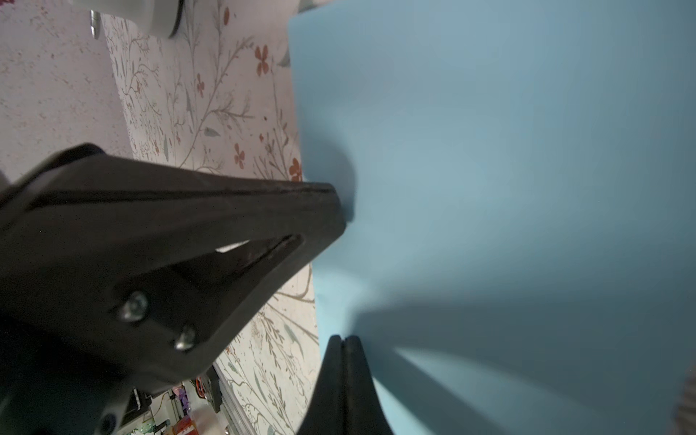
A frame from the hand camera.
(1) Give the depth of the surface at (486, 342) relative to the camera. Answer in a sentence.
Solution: The surface at (486, 342) lies at roughly 6.3 cm from the camera.
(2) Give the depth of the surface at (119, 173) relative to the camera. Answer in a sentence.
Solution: The surface at (119, 173) lies at roughly 7.0 cm from the camera.
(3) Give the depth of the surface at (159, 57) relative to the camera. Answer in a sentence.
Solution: The surface at (159, 57) lies at roughly 21.4 cm from the camera.
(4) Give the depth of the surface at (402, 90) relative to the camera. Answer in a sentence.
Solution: The surface at (402, 90) lies at roughly 6.4 cm from the camera.
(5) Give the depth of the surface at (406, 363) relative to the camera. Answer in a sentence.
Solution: The surface at (406, 363) lies at roughly 8.3 cm from the camera.
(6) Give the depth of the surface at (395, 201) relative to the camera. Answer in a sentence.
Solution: The surface at (395, 201) lies at roughly 7.3 cm from the camera.
